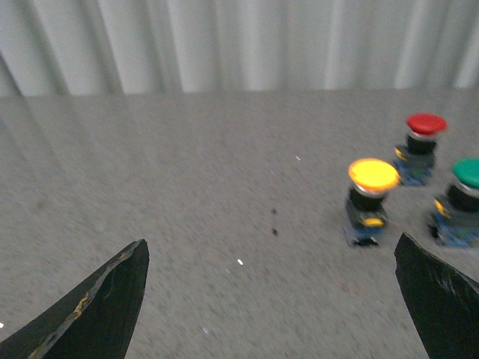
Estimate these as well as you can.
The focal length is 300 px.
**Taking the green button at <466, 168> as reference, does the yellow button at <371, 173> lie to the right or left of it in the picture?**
left

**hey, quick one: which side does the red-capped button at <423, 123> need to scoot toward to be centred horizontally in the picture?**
left

